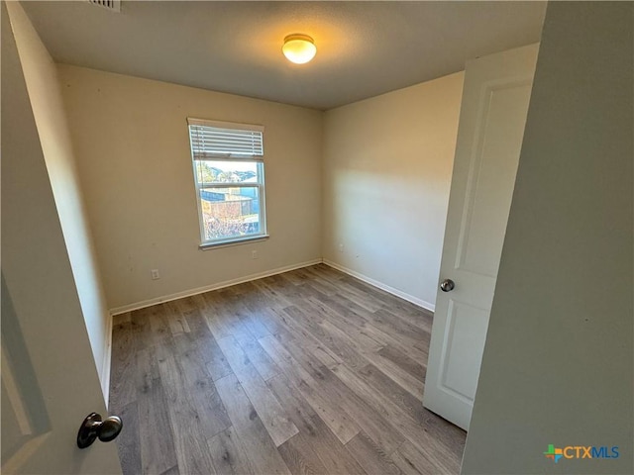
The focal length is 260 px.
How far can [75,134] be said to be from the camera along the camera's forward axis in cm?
238

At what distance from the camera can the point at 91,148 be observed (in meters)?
2.47

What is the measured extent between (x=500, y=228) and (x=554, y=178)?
956mm

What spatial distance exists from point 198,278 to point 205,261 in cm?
23

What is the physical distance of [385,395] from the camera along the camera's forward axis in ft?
6.01

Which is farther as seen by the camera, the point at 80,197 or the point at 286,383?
the point at 80,197

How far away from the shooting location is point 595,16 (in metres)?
0.37

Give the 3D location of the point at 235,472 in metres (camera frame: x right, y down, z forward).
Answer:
(-0.42, 1.22, 1.36)

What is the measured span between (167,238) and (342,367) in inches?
93.6

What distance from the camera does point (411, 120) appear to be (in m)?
2.89

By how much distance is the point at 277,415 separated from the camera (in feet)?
5.50

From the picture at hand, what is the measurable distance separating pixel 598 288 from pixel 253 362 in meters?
2.21

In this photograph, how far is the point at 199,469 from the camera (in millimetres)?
1364

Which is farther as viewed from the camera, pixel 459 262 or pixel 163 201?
pixel 163 201

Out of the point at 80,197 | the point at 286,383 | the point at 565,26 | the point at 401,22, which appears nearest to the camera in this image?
the point at 565,26

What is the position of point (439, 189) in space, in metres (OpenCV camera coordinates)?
(1.28, -0.50, 2.75)

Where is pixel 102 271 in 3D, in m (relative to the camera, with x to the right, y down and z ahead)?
(-2.20, 0.35, 2.69)

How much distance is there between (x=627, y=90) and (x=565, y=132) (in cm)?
8

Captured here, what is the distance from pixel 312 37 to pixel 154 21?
998 millimetres

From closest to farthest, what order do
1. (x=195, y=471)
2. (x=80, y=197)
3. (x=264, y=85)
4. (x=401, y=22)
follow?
(x=195, y=471) < (x=401, y=22) < (x=80, y=197) < (x=264, y=85)

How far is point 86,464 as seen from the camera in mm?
569

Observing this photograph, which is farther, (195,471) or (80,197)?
(80,197)

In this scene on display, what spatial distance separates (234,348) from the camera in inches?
91.5
